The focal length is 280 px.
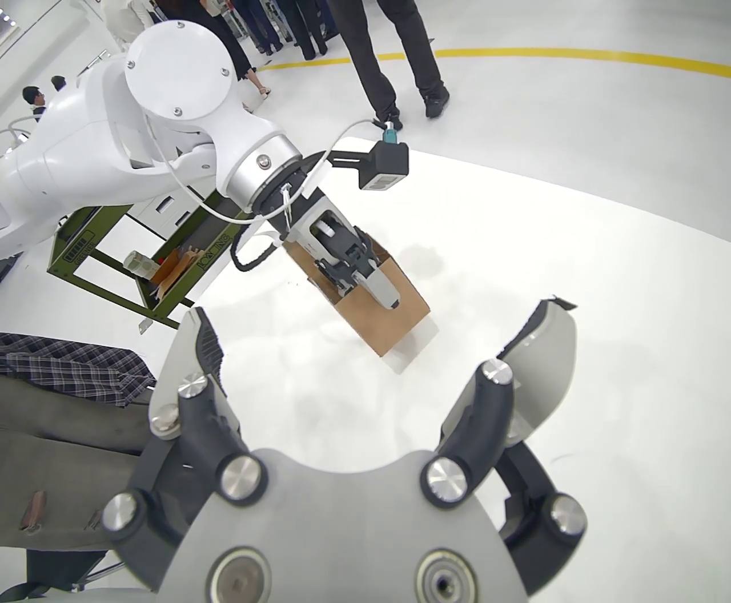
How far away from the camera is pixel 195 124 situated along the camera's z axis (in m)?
0.190

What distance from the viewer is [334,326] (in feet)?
1.422

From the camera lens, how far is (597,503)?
0.709ft

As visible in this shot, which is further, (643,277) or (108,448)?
(108,448)

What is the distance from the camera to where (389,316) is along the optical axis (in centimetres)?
29.3

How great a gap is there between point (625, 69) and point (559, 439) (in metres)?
1.845

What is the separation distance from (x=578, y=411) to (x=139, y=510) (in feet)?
1.142

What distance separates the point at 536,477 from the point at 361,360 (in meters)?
0.322

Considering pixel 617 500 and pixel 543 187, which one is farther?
pixel 543 187

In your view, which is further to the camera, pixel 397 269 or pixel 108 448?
pixel 108 448

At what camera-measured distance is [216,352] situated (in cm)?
10.2

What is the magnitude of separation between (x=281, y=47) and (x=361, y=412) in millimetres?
4467

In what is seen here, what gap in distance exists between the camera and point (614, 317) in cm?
27.5

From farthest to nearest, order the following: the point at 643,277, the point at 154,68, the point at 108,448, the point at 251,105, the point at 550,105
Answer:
1. the point at 251,105
2. the point at 550,105
3. the point at 108,448
4. the point at 643,277
5. the point at 154,68

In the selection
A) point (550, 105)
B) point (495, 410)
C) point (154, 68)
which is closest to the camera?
point (495, 410)

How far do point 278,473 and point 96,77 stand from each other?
0.295 m

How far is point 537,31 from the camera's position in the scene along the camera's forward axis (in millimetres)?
1492

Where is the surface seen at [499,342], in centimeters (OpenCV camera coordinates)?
(17.3, 6.7, 31.8)

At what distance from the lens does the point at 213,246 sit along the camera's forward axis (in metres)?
0.958

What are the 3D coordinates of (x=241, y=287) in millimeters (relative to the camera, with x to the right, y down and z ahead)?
(-242, 2, 575)

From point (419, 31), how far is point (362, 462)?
171.1 cm

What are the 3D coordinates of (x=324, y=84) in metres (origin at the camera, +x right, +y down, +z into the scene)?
(-0.259, -1.737, 2.275)

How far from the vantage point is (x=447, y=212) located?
0.432m
